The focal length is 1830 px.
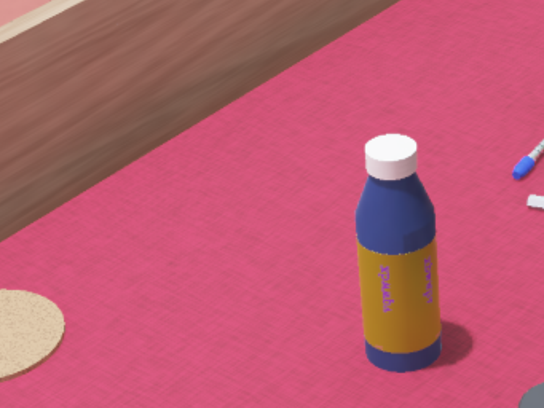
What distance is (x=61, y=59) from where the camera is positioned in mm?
1326

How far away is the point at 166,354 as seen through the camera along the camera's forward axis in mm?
1159

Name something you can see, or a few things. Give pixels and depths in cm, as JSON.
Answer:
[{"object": "bottle", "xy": [398, 260], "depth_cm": 107.7}]

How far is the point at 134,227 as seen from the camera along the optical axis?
4.235 feet

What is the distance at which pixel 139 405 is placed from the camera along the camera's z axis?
111.7cm

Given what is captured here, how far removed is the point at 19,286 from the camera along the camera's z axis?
1.240 m

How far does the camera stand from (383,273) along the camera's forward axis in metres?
1.084

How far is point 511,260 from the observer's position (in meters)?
1.213
